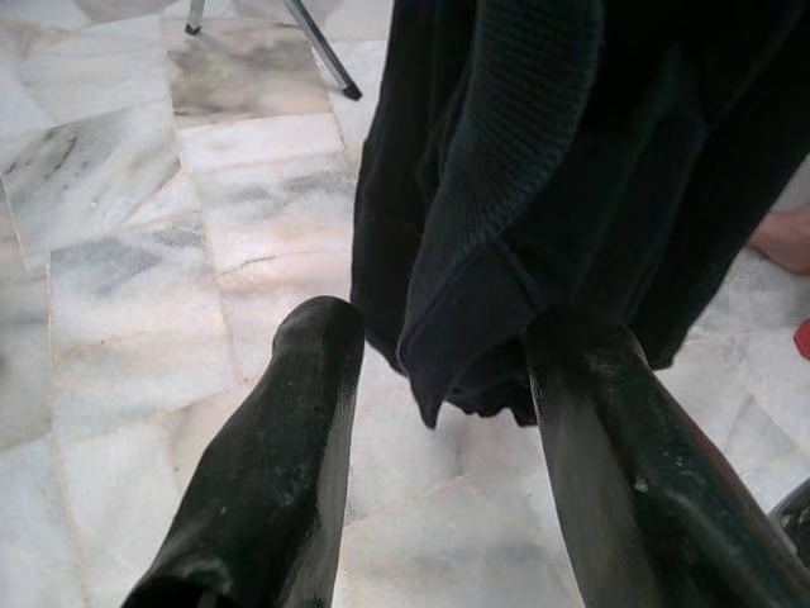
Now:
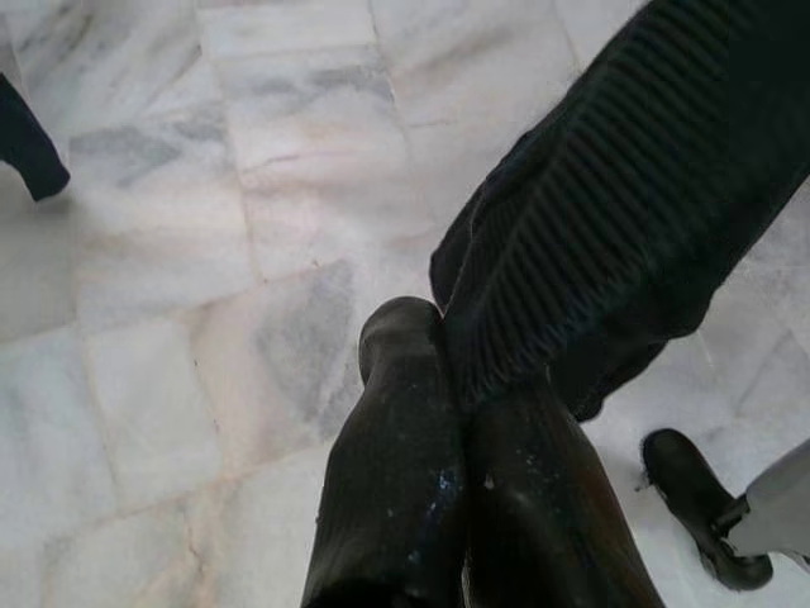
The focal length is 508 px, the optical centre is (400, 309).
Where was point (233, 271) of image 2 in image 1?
[213, 372]
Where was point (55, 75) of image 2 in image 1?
[39, 193]
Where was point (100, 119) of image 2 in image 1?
[82, 232]
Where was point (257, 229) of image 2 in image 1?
[236, 329]
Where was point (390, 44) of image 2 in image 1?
[356, 151]
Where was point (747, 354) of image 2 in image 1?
[715, 420]
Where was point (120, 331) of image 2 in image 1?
[98, 440]
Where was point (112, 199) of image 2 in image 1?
[91, 307]
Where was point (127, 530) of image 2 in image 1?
out of view
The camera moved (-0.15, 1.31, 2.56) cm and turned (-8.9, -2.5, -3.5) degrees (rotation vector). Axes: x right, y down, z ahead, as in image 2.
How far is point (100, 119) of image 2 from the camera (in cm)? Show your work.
Same point in image 1: (82, 232)
Lens distortion: small
Without the rotation = (82, 232) rotated by (8.9, 2.5, 3.5) degrees = (108, 133)
Parallax in y = 133 - 119 = 14 px
Pixels from centre = 133 - 309 = -176 px
Depth = (focal length · move down - pixels from centre · move ahead) / parallax = (508 · 1.31 - (-176) · 2.56) / 14 = (665.48 - (-450.56)) / 14 = 1116.04 / 14 = 79.7 cm
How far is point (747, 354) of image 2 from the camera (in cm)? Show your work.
Same point in image 1: (715, 420)
Lens distortion: small
Without the rotation = (715, 420) rotated by (8.9, 2.5, 3.5) degrees = (733, 361)
Parallax in x = 733 - 747 = -14 px
Pixels from centre = 733 - 400 = 333 px
Depth = (focal length · move right - pixels from centre · move ahead) / parallax = (508 · (-0.15) - 333 · 2.56) / (-14) = (-76.2 - 852.48) / (-14) = -928.68 / (-14) = 66.3 cm
